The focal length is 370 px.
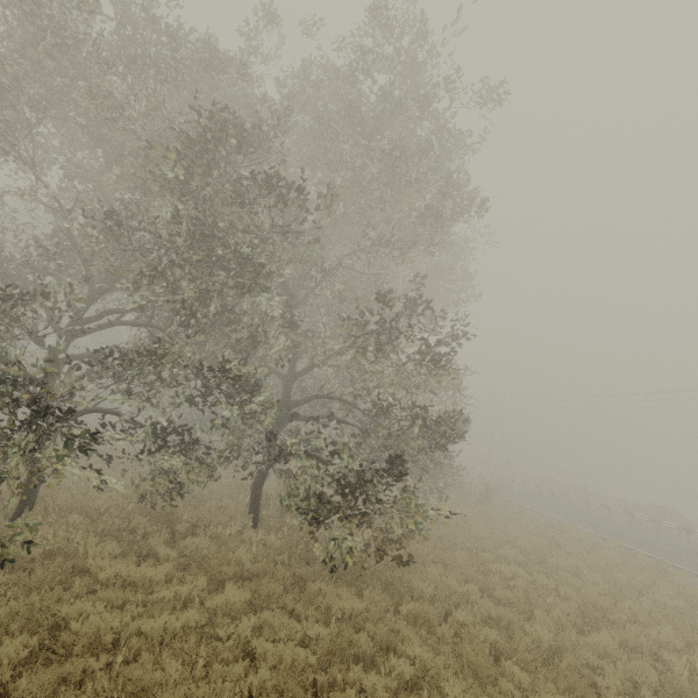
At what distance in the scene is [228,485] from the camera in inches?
696

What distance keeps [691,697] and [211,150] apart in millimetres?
13550

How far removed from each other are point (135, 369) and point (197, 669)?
18.7ft

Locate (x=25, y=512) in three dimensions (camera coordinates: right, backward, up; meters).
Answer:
(-7.84, -9.19, -3.95)

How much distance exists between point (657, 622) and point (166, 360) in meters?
14.0

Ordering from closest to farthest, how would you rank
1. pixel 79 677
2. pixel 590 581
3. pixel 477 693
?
1. pixel 79 677
2. pixel 477 693
3. pixel 590 581

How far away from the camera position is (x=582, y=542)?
16.7m

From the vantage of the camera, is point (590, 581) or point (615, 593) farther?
point (590, 581)

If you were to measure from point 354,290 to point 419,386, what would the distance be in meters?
6.75

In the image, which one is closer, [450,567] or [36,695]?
[36,695]

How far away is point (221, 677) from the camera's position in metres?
5.28

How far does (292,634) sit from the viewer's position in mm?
6803

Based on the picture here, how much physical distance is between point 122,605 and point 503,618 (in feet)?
26.0

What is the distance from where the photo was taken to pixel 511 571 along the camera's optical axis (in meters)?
11.6

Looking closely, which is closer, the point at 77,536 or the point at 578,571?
the point at 77,536

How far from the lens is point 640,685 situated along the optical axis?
23.0 feet

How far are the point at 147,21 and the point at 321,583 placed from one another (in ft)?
46.7

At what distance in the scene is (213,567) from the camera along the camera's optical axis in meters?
8.23

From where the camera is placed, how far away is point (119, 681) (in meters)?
4.87

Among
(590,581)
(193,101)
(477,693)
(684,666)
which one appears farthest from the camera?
(590,581)

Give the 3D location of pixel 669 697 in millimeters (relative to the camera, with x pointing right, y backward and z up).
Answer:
(5819, -6701, -6309)

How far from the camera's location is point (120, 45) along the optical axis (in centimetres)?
920

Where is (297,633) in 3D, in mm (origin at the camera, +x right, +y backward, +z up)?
(-930, -6805, -5149)
